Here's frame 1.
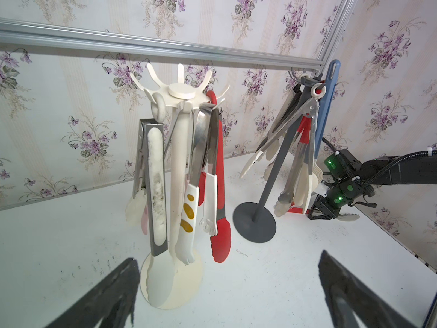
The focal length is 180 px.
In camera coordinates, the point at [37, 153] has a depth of 48 cm.
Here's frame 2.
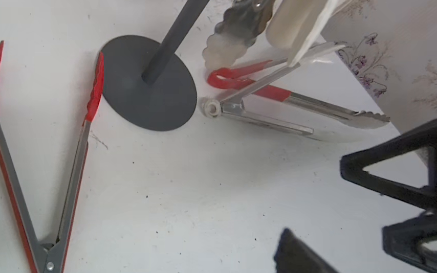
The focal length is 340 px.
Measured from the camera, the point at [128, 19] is 47 cm away.
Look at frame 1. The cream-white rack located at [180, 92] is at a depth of 18 cm.
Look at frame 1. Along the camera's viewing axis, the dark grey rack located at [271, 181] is 47 cm out.
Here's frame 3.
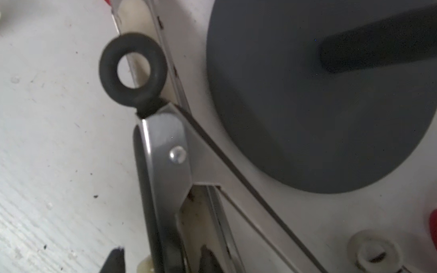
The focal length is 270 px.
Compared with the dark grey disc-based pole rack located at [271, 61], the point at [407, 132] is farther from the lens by 3 cm.
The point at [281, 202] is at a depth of 16 cm.
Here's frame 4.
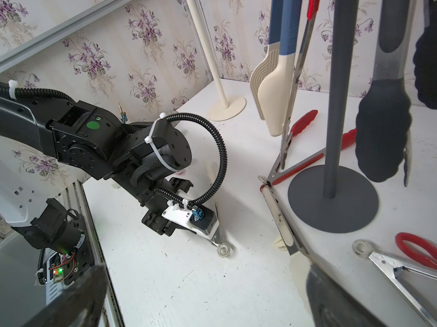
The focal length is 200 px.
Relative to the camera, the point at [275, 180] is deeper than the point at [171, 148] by 17 cm.
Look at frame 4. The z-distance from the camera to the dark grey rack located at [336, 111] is 26 cm.
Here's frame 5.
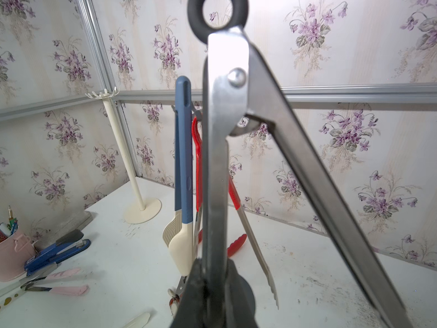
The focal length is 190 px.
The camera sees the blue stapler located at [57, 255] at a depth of 56 cm.
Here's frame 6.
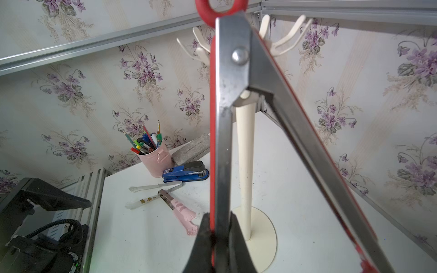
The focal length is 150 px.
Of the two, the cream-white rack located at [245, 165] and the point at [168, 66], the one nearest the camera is the cream-white rack located at [245, 165].
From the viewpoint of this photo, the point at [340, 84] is 41 cm away.
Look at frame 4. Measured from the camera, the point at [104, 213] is 55 cm away.
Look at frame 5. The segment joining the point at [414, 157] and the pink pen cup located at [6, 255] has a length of 105 cm.
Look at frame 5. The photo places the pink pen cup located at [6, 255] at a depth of 48 cm.
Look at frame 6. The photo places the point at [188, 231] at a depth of 41 cm.
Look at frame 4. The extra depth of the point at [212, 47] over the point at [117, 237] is 39 cm.
